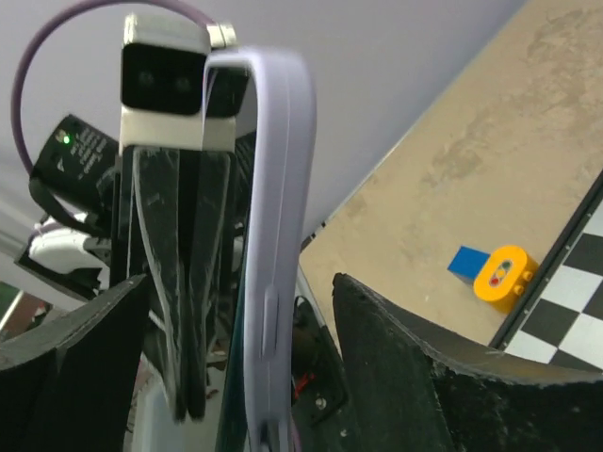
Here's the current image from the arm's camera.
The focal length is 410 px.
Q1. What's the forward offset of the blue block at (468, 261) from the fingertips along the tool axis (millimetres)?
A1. about 195 millimetres

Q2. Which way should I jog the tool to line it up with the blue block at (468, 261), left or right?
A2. right

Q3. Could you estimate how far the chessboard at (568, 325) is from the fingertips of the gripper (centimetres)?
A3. about 34.3 centimetres

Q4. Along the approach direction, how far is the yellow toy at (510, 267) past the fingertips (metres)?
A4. about 0.164 metres

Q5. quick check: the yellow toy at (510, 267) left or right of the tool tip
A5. right

